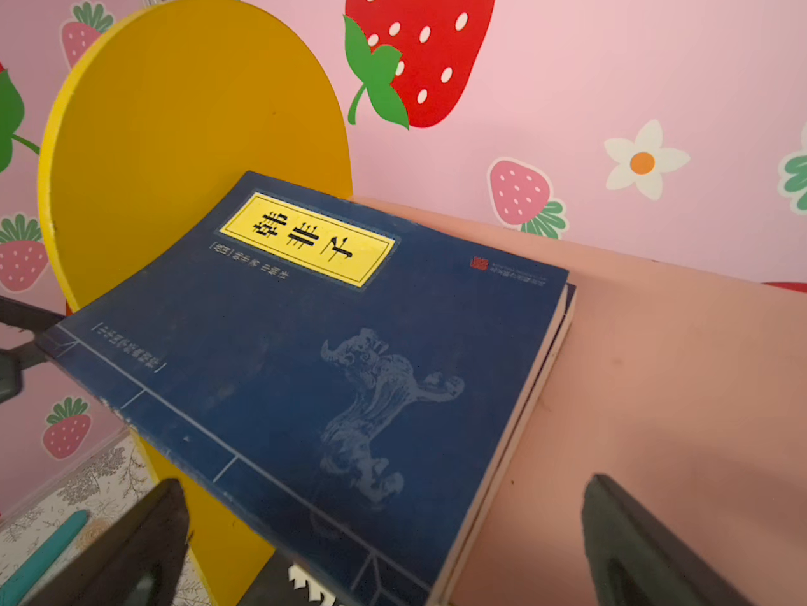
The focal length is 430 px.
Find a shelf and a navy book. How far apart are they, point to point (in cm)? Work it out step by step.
Shelf: at (739, 416), depth: about 14.9 cm
Navy book: at (322, 363), depth: about 15.3 cm
Difference in the image plane: about 14.7 cm
Depth difference = 15.3 - 14.9 = 0.4 cm
Straight-line distance = sqrt(difference in the image plane^2 + depth difference^2) = sqrt(14.7^2 + 0.4^2) = 14.7 cm
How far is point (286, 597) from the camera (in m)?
0.333
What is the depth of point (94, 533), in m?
0.552
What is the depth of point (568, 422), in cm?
15.2
